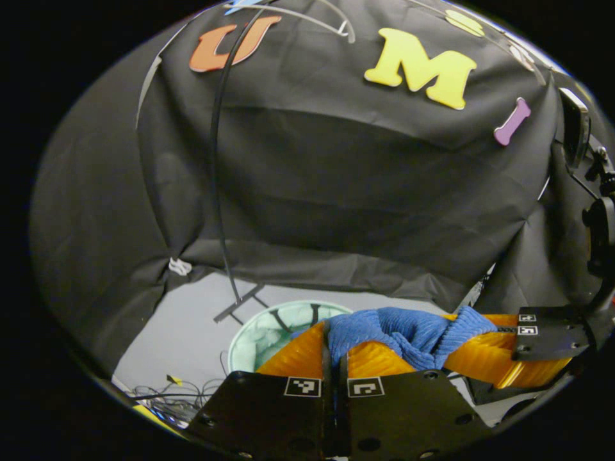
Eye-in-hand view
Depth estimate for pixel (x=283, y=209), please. 67.7 centimetres
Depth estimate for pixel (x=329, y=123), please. 46.9 centimetres
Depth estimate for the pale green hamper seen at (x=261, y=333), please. 38.3 centimetres
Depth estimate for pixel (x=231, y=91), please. 41.5 centimetres
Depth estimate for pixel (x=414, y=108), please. 40.4 centimetres
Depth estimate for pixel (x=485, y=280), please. 79.3 centimetres
